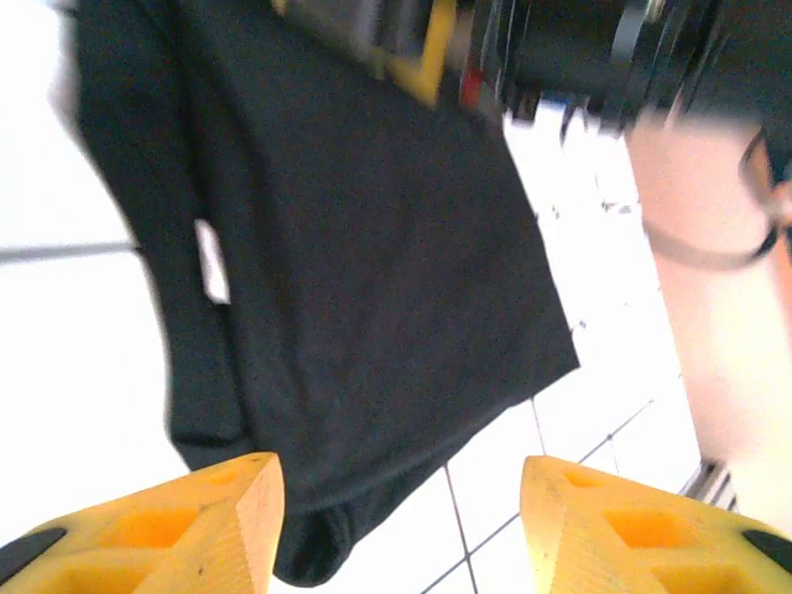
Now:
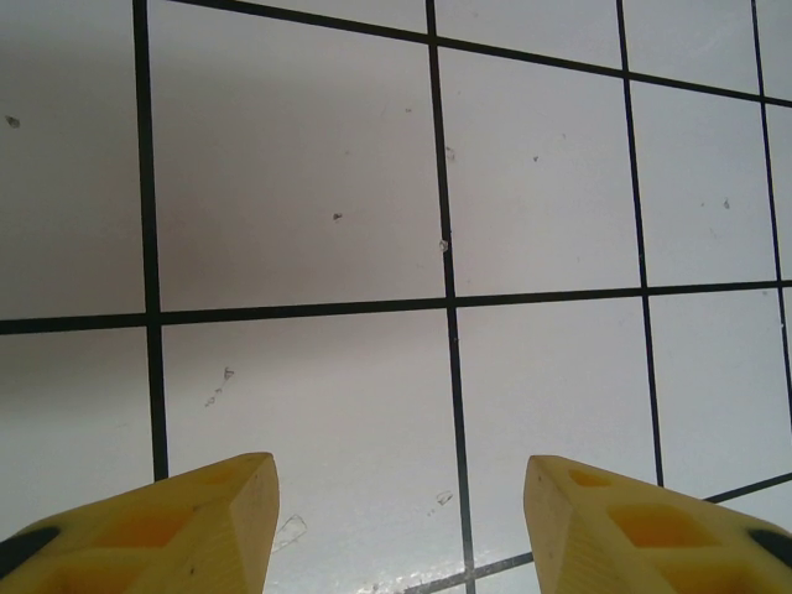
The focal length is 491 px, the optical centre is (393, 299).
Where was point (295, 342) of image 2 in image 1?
out of view
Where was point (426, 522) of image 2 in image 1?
out of view
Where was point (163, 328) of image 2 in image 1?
out of view
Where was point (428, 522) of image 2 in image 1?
out of view
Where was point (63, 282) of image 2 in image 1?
out of view
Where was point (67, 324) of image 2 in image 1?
out of view
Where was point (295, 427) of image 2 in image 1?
out of view
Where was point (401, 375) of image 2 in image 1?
out of view
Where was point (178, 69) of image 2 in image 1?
out of view
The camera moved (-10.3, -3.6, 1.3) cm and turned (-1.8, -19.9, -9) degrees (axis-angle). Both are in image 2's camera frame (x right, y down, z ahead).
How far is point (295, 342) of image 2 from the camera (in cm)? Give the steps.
In image 1: out of view, so can't triangulate
Depth by eye ≈ 15.9 cm
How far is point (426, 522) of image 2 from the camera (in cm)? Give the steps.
In image 1: out of view, so can't triangulate
Depth by eye ≈ 17.2 cm
